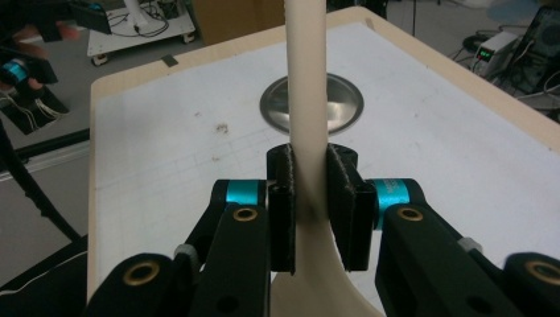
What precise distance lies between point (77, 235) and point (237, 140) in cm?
38.9

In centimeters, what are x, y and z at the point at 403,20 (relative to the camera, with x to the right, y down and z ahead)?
(85.3, -94.9, 196.8)

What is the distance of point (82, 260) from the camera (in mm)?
407

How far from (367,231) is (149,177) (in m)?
0.328

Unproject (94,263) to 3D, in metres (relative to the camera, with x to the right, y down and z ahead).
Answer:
(-0.184, 0.105, 0.282)

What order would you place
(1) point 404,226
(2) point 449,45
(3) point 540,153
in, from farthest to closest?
(2) point 449,45, (3) point 540,153, (1) point 404,226

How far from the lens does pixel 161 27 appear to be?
1.921 meters

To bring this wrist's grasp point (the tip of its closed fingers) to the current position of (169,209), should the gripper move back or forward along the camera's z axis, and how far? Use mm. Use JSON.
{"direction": "forward", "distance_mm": 204}

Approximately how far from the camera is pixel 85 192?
1151 millimetres

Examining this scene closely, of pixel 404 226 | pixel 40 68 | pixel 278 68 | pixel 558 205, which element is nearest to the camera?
pixel 404 226

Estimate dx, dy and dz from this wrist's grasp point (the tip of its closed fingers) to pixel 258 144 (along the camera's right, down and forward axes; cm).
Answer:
(-3.7, -2.4, 25.9)

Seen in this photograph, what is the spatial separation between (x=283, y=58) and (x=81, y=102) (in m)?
1.530

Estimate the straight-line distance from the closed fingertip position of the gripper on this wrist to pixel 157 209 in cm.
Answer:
25.6

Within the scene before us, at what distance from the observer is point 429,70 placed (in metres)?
0.450

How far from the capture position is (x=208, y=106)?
1.416ft

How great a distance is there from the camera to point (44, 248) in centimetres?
100.4

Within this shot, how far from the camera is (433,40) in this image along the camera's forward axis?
178.3 centimetres

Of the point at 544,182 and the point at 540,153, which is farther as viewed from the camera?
the point at 540,153

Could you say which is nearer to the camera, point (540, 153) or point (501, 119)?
point (540, 153)

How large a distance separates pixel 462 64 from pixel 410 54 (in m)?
1.370

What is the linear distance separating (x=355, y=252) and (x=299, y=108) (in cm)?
4.5

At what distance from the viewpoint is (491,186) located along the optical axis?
1.000 ft

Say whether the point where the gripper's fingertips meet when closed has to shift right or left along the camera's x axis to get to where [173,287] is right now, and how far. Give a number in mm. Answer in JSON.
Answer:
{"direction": "left", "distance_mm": 28}

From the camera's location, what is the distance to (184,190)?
332 millimetres

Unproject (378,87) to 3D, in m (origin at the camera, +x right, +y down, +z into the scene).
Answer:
(0.148, -0.105, 0.430)

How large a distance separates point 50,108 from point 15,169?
137.1cm

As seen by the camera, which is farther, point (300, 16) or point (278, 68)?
point (278, 68)
